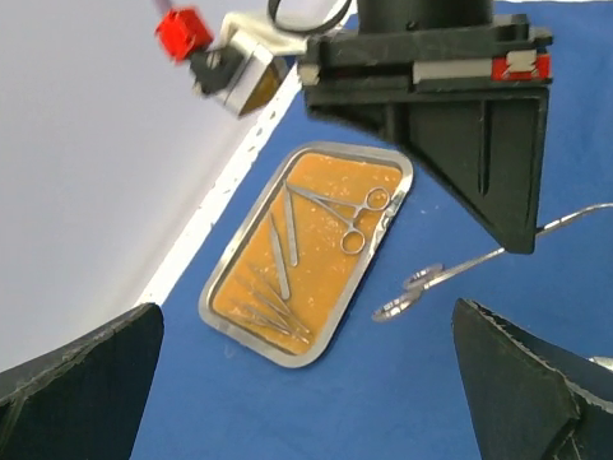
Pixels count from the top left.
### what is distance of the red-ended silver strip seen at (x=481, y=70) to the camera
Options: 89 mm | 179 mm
179 mm

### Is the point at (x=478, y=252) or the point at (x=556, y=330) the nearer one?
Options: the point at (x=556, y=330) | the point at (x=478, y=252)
the point at (x=556, y=330)

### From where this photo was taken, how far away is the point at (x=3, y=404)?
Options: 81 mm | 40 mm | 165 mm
81 mm

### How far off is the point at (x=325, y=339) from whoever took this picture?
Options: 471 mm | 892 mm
471 mm

